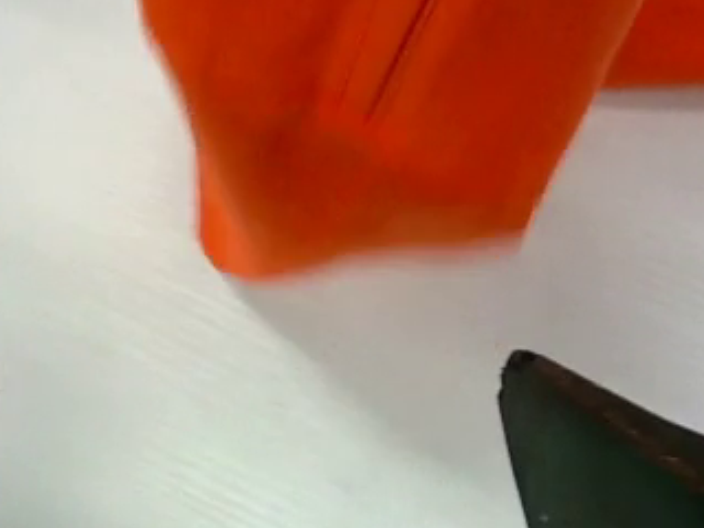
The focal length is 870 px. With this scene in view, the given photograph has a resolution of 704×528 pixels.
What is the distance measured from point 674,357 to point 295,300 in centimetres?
12.8

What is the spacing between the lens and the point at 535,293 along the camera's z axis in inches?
12.07

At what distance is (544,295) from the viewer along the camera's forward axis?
0.306 metres

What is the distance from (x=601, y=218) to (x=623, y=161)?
0.021 meters

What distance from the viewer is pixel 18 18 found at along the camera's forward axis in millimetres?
346

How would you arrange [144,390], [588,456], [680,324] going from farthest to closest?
[144,390], [680,324], [588,456]

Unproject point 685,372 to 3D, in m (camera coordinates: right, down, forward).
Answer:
(0.107, 0.035, 0.297)

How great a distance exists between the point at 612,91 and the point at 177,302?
0.172 meters

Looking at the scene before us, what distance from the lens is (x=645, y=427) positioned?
109 millimetres

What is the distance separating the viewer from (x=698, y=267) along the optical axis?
0.300 meters

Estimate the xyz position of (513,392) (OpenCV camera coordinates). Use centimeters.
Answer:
(2.6, 2.1, 14.8)

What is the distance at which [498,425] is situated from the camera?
0.999 ft

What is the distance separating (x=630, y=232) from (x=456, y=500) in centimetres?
10.8

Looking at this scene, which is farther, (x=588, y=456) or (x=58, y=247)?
(x=58, y=247)

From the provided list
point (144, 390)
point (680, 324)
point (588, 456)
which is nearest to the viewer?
point (588, 456)

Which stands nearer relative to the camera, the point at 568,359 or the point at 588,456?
the point at 588,456

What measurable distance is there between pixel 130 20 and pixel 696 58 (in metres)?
0.206

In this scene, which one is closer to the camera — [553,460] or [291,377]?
[553,460]

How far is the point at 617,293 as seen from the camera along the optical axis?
0.303m

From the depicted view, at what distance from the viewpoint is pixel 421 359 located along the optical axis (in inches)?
12.20

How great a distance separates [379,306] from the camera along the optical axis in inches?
12.36

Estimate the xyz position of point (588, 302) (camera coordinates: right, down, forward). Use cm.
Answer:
(7.9, 1.3, 30.4)

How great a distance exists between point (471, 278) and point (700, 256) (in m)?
0.074
